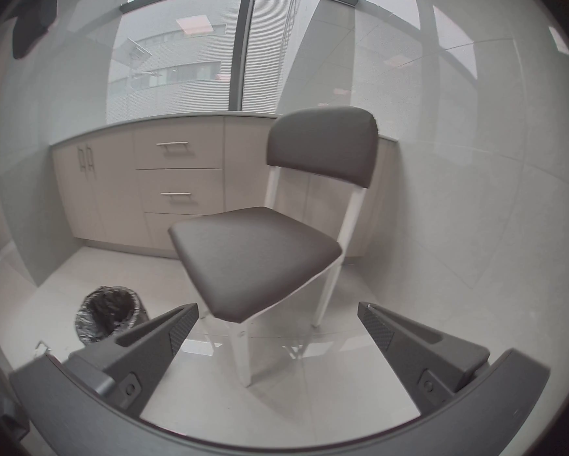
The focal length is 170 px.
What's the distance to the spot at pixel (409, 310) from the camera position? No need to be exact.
61 cm.
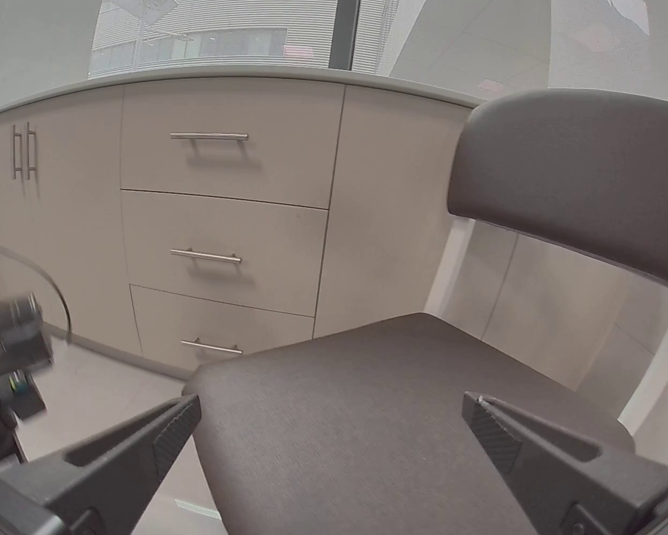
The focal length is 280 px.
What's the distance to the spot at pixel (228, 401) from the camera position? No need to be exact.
20 cm.
